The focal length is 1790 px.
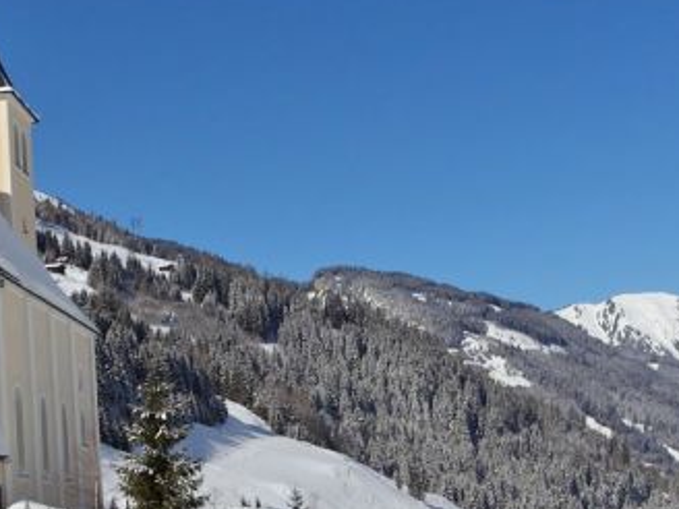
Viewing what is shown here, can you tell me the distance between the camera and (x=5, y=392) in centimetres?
3890

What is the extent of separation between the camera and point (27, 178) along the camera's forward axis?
182 feet

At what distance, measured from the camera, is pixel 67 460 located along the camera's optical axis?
46.0m

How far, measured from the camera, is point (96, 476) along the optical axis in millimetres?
47077

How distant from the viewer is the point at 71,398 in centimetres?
4783

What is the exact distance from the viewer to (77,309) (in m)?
49.9

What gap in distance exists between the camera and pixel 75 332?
50106 millimetres

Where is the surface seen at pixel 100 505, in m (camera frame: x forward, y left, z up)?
(41.08, 5.51, -5.80)

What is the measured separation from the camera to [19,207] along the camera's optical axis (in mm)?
54155

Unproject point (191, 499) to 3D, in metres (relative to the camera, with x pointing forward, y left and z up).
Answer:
(35.12, 2.92, -4.83)

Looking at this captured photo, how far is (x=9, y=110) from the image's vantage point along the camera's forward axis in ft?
175
